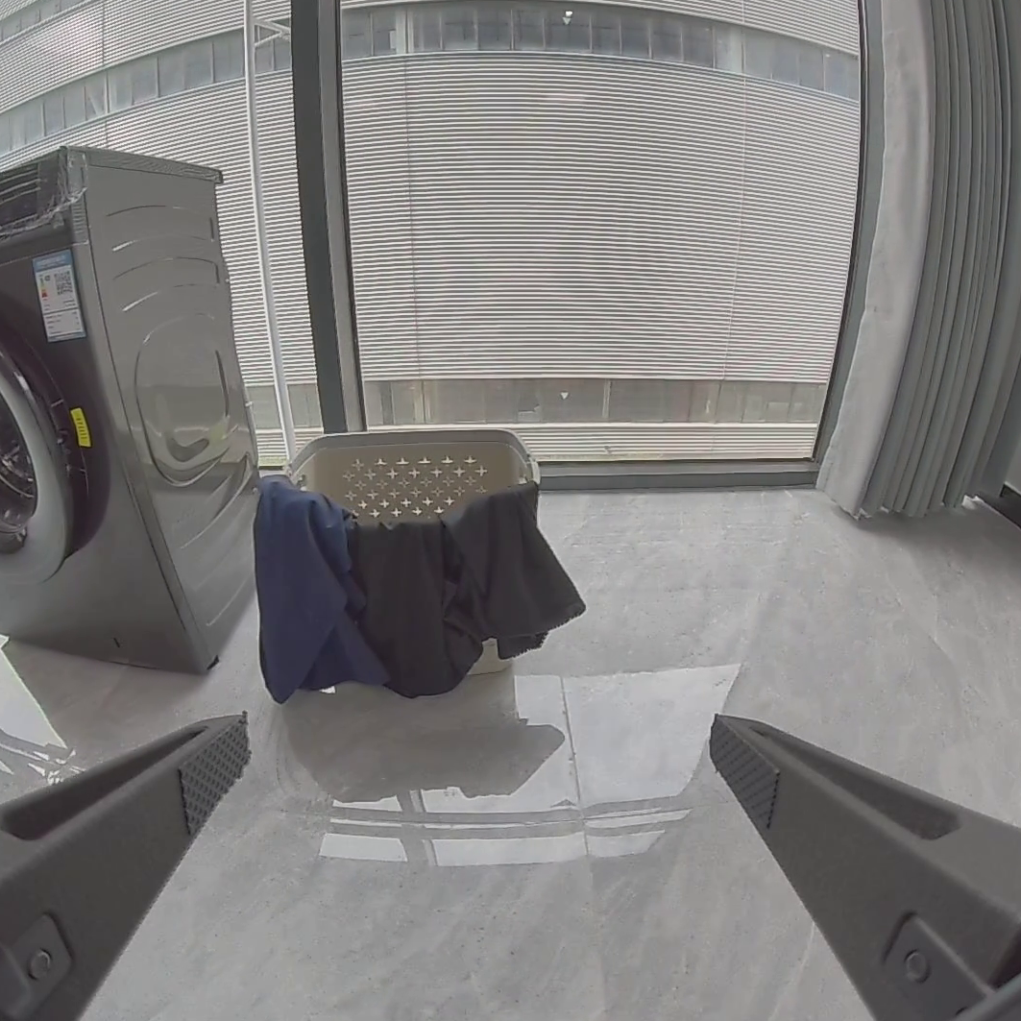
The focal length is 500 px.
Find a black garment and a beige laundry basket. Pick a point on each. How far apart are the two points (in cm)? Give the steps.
Black garment: pixel (461, 580), depth ≈ 65.5 cm
Beige laundry basket: pixel (417, 473), depth ≈ 89.6 cm
Difference in the image plane ≈ 16.3 cm
Depth difference = 89.6 - 65.5 = 24.1 cm
Total distance = sqrt(difference in the image plane^2 + depth difference^2) = sqrt(16.3^2 + 24.1^2) = 29.1 cm
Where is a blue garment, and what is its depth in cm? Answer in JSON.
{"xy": [314, 647], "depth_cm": 66.3}
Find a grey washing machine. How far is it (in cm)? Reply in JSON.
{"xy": [52, 314], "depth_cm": 50.5}
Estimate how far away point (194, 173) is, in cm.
70.9
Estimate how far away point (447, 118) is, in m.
1.070
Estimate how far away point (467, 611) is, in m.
0.660
